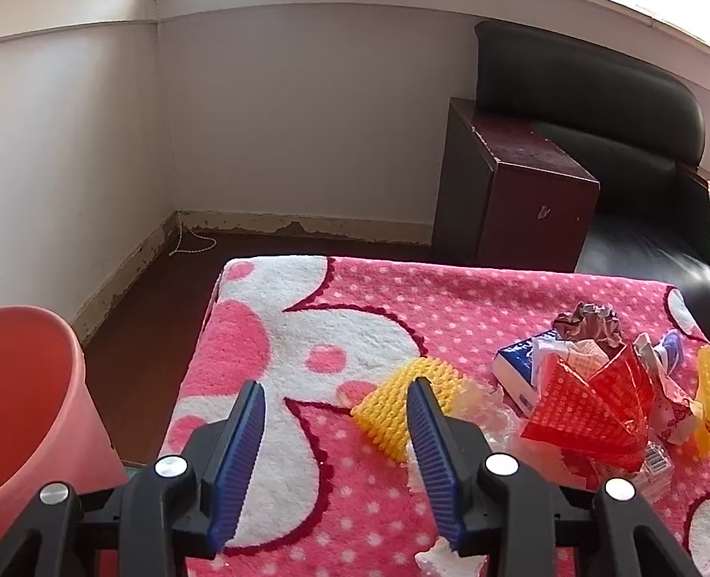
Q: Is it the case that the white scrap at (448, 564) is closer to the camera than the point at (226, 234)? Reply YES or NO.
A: YES
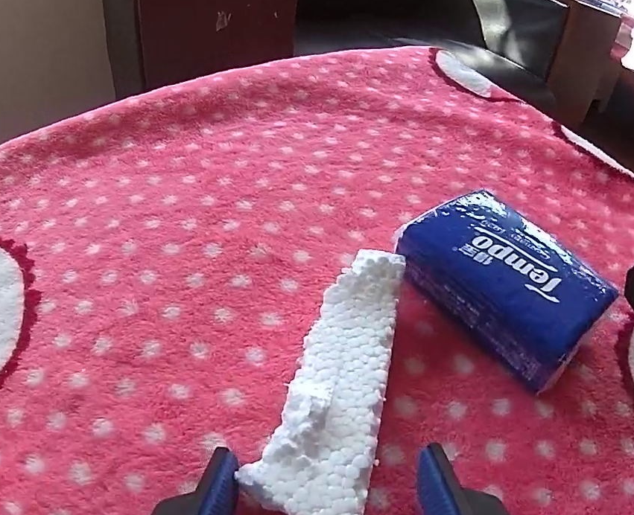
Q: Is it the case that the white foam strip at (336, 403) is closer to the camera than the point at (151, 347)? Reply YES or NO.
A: YES
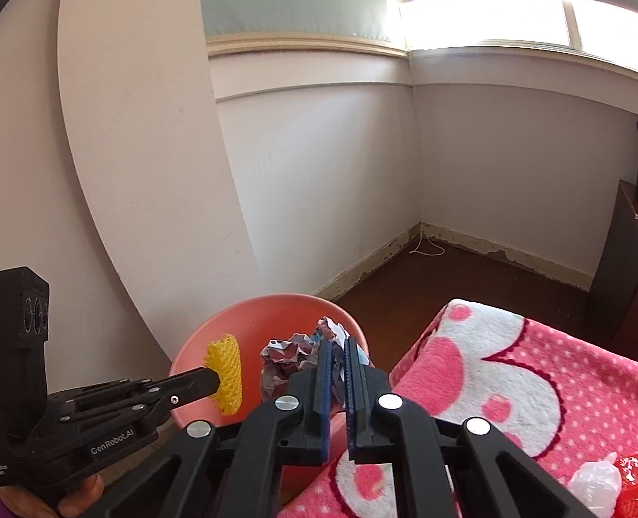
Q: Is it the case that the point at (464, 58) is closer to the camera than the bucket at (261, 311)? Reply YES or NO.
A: NO
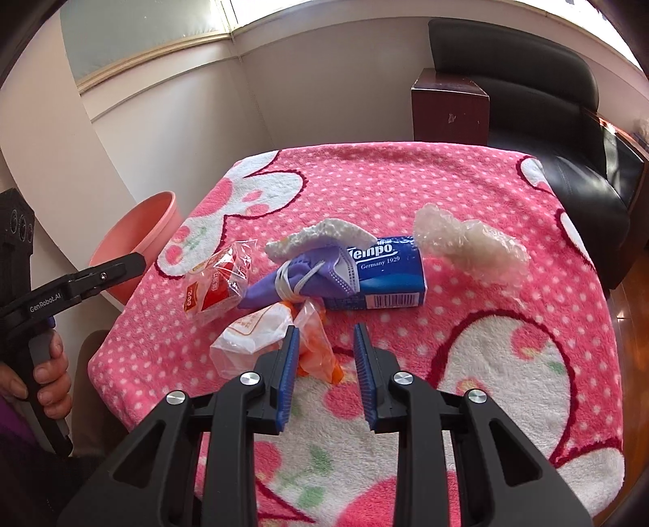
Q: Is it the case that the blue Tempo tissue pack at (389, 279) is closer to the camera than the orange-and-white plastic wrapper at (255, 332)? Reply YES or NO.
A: NO
